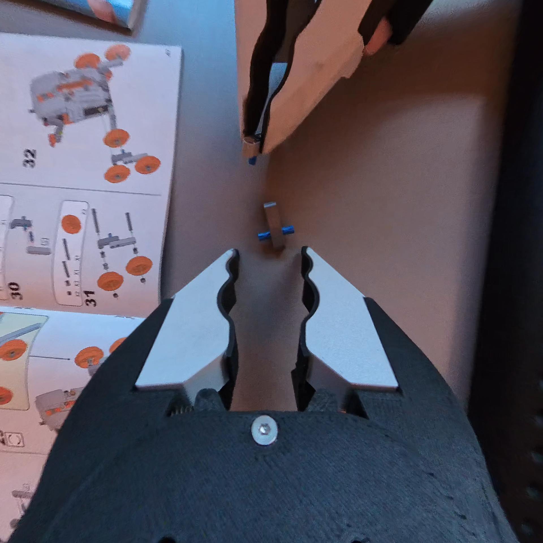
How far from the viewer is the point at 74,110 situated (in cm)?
15.3

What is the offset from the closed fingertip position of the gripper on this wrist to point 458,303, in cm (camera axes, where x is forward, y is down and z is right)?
(0.2, 3.6, 12.8)

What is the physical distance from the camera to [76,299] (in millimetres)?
152

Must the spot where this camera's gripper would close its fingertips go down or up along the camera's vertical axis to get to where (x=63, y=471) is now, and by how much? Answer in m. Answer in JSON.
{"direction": "down", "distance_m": 0.056}

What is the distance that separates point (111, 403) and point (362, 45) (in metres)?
0.155

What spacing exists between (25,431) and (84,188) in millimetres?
163

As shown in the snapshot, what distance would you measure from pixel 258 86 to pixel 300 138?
1.86 inches

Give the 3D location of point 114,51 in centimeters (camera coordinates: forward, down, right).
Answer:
(15.3, -14.8, -10.5)

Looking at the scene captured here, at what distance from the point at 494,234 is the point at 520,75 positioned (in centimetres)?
10.4

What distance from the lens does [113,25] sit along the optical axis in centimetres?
15.3

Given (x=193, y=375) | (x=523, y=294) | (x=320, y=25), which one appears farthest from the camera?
(x=523, y=294)

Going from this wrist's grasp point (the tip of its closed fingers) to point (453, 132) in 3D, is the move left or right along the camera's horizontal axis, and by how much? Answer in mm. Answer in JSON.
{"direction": "right", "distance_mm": 123}

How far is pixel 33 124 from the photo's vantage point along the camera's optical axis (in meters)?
0.153

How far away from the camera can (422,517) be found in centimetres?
3.9

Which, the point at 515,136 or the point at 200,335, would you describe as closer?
the point at 200,335

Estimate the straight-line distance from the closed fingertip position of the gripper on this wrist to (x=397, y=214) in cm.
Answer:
8.9

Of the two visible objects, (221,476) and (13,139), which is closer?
(221,476)

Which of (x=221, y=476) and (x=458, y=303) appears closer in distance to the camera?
(x=221, y=476)

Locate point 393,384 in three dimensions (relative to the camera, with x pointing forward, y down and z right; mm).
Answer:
(63, 31, 34)

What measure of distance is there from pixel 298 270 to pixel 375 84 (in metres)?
0.136

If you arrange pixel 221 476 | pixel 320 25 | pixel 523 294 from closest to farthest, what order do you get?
pixel 221 476 → pixel 320 25 → pixel 523 294

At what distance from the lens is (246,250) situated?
0.510 ft

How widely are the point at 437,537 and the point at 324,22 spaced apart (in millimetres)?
152

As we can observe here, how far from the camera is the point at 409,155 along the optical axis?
6.07 inches

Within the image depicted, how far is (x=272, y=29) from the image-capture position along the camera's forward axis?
10.1cm

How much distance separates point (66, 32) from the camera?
0.153 m

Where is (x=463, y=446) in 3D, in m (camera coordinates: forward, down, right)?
(0.051, 0.039, 0.043)
